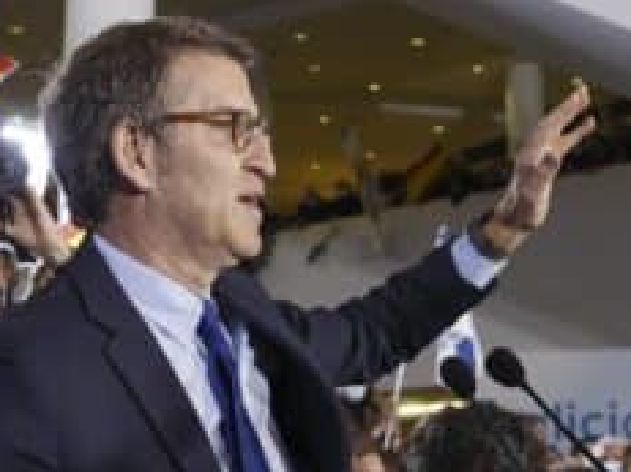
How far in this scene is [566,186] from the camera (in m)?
15.1

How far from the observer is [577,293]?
48.7 ft

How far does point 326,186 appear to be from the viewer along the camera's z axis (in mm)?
26523

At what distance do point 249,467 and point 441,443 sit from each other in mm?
2220

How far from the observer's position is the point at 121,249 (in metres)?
1.73

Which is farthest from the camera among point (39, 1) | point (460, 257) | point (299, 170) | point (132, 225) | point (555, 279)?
point (299, 170)

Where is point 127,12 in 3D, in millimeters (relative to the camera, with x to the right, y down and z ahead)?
(-1266, -1504, 10957)

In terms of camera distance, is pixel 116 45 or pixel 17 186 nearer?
pixel 116 45

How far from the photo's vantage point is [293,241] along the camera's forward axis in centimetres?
1652

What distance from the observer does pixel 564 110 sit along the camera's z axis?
97.3 inches

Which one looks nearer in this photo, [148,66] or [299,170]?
[148,66]

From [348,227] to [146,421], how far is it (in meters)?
14.6

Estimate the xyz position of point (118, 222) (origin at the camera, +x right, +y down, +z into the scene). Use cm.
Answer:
(-21, -1, 174)

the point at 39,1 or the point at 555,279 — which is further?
the point at 39,1

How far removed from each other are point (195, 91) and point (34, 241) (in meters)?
0.93

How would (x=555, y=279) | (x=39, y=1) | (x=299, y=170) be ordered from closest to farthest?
(x=555, y=279)
(x=39, y=1)
(x=299, y=170)

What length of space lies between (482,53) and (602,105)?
457 cm

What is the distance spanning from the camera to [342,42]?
19402 mm

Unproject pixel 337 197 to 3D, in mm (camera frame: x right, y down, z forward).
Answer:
(217, -381, 16296)

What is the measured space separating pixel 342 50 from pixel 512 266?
18.2ft

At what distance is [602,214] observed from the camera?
14.7 m

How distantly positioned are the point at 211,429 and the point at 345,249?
47.3ft

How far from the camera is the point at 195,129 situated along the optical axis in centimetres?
172
